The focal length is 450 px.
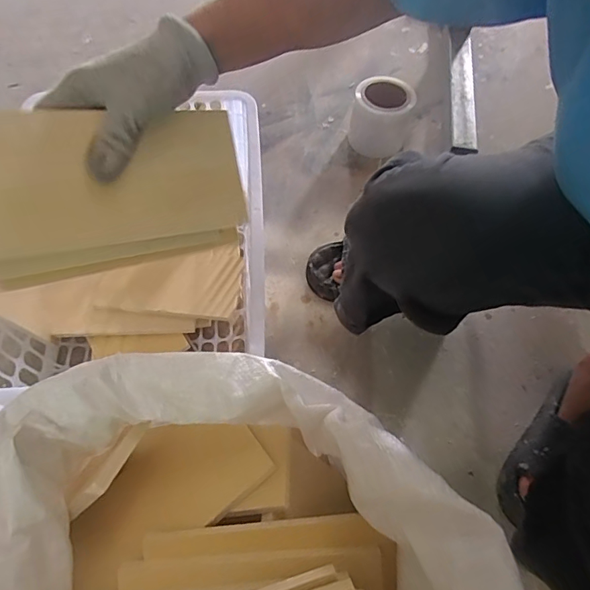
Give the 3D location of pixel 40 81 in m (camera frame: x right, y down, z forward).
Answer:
(-0.553, -0.464, 0.975)

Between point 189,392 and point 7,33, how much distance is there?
1109mm

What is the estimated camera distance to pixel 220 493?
379mm

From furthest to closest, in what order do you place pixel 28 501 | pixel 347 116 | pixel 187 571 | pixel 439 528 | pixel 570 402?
pixel 347 116 > pixel 570 402 > pixel 187 571 > pixel 28 501 > pixel 439 528

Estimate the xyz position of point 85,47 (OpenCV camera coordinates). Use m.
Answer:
(-0.474, -0.559, 1.017)

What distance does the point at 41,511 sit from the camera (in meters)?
0.305

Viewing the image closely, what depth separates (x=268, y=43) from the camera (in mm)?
364

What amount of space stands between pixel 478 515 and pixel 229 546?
0.194 metres

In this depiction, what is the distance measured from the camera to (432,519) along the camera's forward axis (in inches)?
10.20

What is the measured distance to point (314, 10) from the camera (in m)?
0.359

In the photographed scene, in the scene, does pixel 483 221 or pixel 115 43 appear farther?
pixel 115 43

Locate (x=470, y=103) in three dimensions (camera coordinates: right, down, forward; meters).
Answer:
(0.345, -0.377, 0.891)

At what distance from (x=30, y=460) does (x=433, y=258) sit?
332mm

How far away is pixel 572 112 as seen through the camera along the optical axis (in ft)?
0.890

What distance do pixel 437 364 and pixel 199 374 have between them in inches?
16.60

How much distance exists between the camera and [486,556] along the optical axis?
22.3 centimetres

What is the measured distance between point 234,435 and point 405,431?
11.14 inches

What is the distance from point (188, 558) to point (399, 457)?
0.184 metres

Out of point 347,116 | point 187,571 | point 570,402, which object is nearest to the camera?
point 187,571

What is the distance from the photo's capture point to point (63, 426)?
1.066 feet

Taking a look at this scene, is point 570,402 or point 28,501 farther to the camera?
point 570,402

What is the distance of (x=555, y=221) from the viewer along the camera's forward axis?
359mm

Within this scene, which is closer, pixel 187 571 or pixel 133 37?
pixel 187 571
